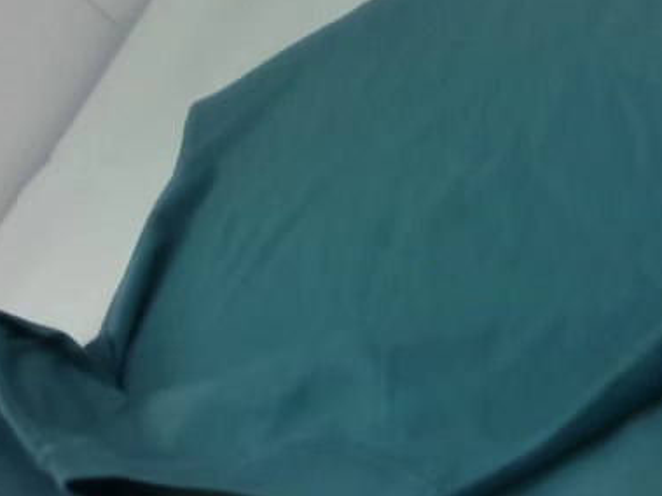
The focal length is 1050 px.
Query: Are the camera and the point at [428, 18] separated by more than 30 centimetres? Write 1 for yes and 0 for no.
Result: 1
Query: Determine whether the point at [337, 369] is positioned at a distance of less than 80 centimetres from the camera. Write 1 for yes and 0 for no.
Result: 1
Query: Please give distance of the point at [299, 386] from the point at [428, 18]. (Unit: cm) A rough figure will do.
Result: approximately 24 centimetres
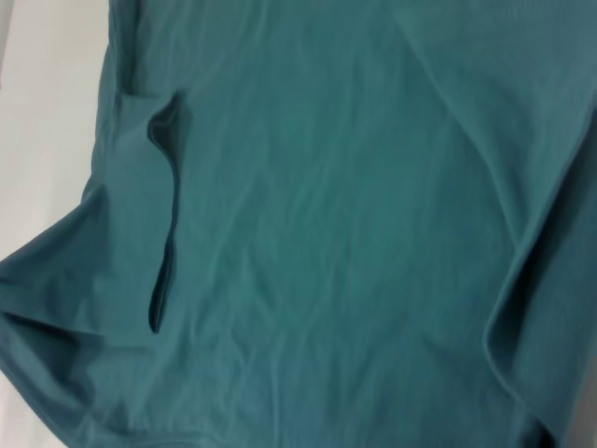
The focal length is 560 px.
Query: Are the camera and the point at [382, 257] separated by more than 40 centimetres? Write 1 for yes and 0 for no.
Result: 0
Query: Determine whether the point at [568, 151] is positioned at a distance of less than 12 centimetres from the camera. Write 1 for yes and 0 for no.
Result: 0
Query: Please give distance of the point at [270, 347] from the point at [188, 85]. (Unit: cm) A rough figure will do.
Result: approximately 21 centimetres
